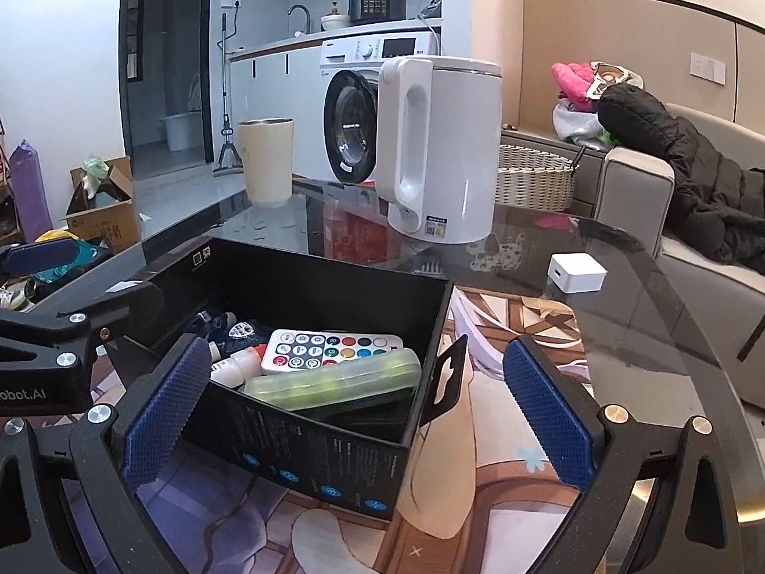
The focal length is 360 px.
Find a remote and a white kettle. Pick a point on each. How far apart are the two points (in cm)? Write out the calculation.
Remote: at (290, 349), depth ≈ 21.1 cm
White kettle: at (439, 108), depth ≈ 36.9 cm
Gap in the image plane ≈ 25.0 cm
Depth gap = 36.9 - 21.1 = 15.8 cm
Distance = √(gap in the image plane² + depth gap²) = √(25.0² + 15.8²) = 29.6 cm
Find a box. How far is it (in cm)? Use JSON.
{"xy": [329, 462], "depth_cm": 11.9}
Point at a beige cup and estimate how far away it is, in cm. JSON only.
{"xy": [265, 142], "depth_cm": 47.5}
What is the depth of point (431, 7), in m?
1.115
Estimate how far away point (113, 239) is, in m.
1.253
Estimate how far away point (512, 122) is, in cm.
142.1
